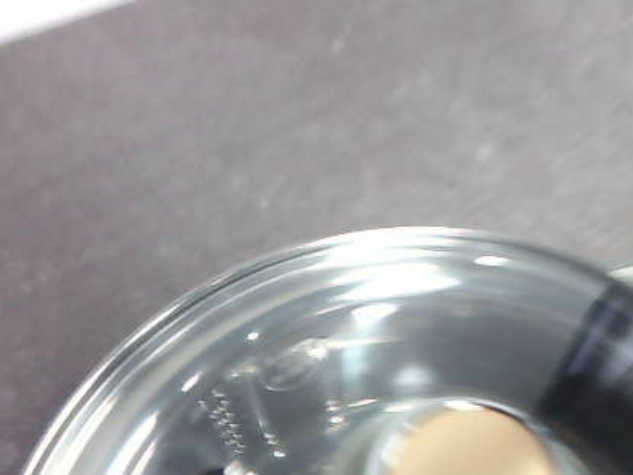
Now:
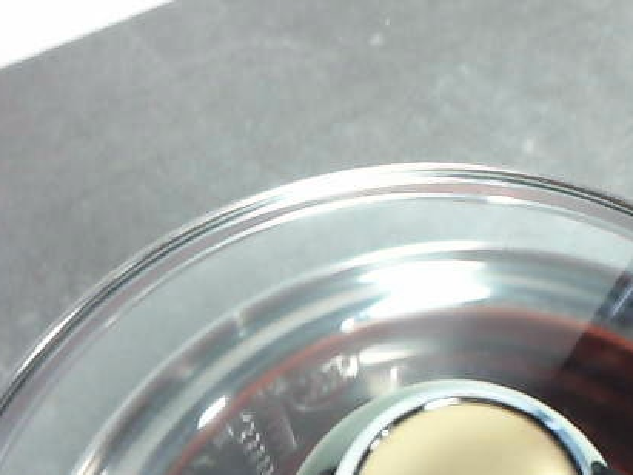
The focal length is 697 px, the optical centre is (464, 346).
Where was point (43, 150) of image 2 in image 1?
[3, 139]
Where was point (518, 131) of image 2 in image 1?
[473, 138]
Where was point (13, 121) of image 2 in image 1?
out of view
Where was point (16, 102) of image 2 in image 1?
out of view
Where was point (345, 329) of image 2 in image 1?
[317, 308]
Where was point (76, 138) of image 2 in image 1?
[36, 128]
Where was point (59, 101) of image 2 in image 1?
[19, 91]
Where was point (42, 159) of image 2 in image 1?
[1, 148]
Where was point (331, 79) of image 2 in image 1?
[294, 80]
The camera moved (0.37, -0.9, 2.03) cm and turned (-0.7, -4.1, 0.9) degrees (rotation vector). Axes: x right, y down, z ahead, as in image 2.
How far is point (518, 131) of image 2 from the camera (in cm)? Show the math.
Match in image 1: (473, 138)
Lens distortion: small
Without the rotation = (473, 138) rotated by (0.7, 4.1, -0.9) degrees = (520, 127)
Shift in y = 127 - 131 = -4 px, too small to triangulate
Estimated depth ≈ 48.1 cm
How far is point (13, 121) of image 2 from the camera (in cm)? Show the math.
Match in image 1: out of view, so can't triangulate
Estimated depth ≈ 47.5 cm
